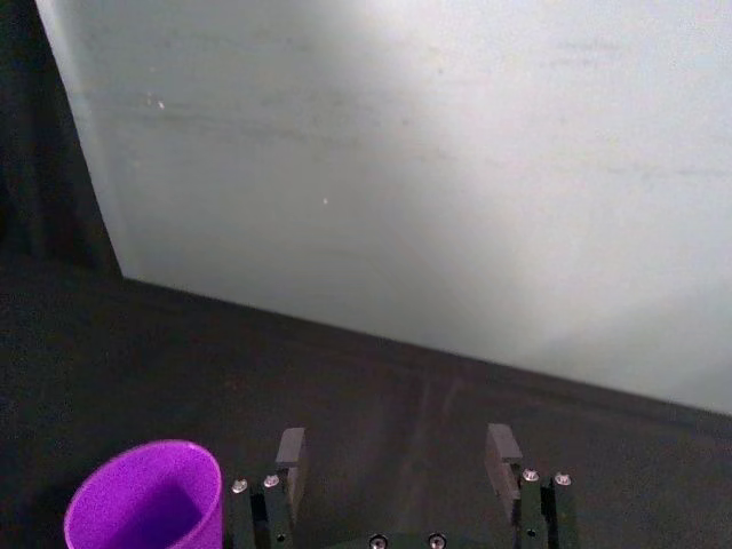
Seen from the camera, the spot at (422, 414) lies at a depth of 36.6 cm.
Seen from the camera, the spot at (361, 444) lies at a depth of 34.0 cm.
Seen from the camera, the spot at (232, 307) lies at a depth of 50.9 cm.
Seen from the camera, the spot at (329, 256) lies at a depth of 80.2 cm.
Seen from the camera, the spot at (669, 253) lies at a depth of 60.8 cm.
Seen from the camera, the spot at (108, 65) lies at a depth of 80.8 cm.
